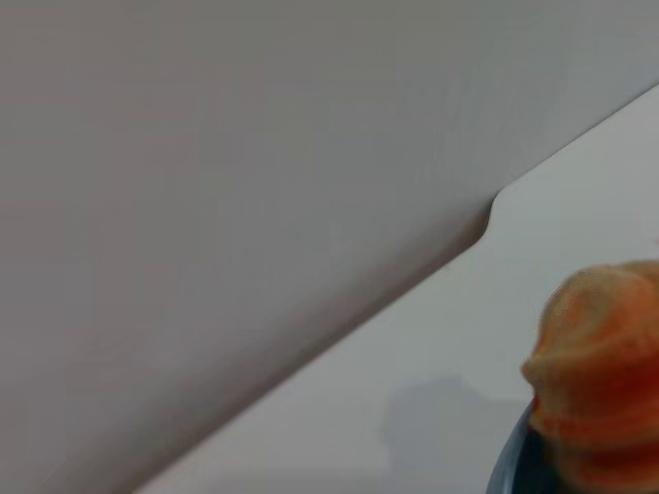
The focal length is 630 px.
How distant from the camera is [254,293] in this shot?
0.34 metres

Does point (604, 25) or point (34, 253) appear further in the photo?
point (604, 25)

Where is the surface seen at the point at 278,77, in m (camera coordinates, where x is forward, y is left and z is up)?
(0.263, 0.018, 0.072)

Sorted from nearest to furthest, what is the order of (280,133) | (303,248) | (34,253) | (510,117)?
(34,253), (280,133), (303,248), (510,117)

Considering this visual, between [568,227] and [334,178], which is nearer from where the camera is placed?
[334,178]

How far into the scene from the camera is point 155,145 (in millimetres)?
243

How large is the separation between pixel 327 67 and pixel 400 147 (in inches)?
3.31

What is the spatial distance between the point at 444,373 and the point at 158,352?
156 mm

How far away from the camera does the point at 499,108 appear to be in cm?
39.4

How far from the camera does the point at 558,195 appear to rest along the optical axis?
1.465 feet

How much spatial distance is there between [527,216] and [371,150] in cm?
15.6

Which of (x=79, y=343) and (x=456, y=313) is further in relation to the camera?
(x=456, y=313)

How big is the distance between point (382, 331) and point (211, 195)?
0.15 meters

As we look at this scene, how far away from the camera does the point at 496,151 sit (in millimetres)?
422

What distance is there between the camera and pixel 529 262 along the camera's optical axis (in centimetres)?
40.5

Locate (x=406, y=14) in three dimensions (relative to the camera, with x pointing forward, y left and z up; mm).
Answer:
(292, -39, 109)

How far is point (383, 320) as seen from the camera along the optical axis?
38.0 cm

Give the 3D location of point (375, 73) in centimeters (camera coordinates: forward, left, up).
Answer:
(30.1, -2.5, 8.4)

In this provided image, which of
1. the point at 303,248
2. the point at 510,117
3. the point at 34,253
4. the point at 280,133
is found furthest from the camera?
the point at 510,117

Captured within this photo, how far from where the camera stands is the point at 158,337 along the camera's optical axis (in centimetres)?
30.6

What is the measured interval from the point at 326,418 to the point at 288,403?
0.02 metres

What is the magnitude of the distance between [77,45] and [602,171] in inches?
15.08

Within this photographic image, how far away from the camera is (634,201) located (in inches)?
17.25
